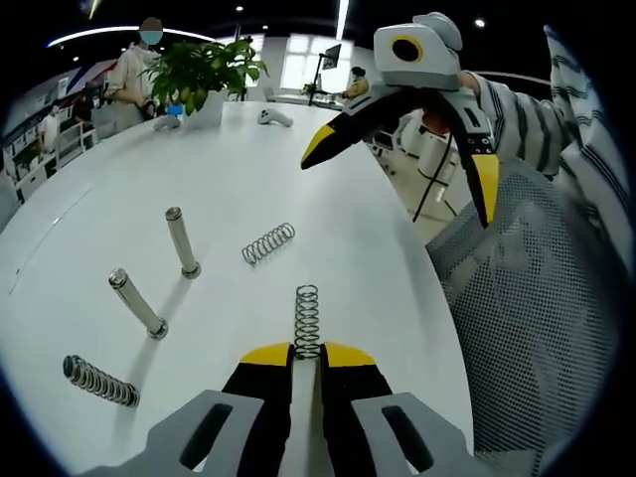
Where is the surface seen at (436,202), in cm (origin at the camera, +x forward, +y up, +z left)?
(241.2, 60.3, -165.6)

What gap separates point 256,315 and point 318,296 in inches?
1.90

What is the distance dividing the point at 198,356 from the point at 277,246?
0.375ft

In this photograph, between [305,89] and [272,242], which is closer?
[272,242]

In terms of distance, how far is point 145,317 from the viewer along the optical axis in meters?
0.09

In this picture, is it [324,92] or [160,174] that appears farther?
[324,92]

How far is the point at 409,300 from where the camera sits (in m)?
0.17

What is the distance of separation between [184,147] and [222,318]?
0.44 m

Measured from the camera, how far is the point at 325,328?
0.14 meters

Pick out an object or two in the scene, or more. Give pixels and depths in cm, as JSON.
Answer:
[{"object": "thin steel coil spring", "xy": [307, 313], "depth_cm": 14.4}]

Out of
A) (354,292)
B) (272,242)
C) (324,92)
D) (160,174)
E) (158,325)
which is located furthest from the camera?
(324,92)

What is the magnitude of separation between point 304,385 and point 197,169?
1.106 ft

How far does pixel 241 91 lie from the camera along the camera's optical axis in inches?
23.06

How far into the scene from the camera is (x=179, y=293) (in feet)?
0.44

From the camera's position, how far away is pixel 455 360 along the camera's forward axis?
0.403 ft

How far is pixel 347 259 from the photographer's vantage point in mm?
191

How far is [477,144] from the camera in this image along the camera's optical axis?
99 mm

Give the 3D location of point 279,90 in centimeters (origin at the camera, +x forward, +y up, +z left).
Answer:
(401.9, 379.1, 79.9)
